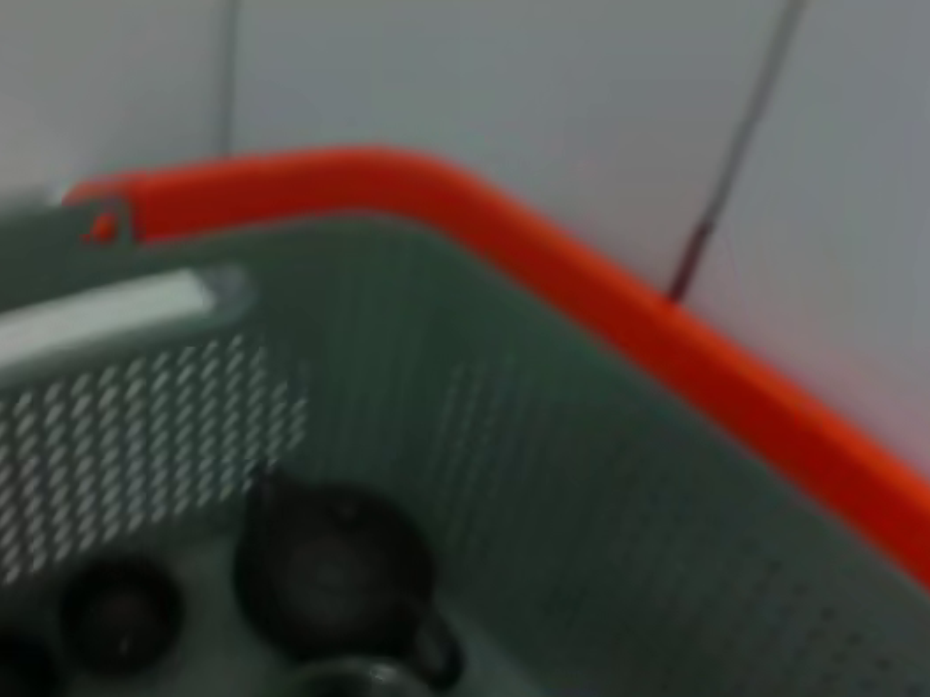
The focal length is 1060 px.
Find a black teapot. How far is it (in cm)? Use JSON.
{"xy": [333, 565], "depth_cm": 42.0}
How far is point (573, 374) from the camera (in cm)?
35.8
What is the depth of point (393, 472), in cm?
46.0
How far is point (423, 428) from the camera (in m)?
0.43
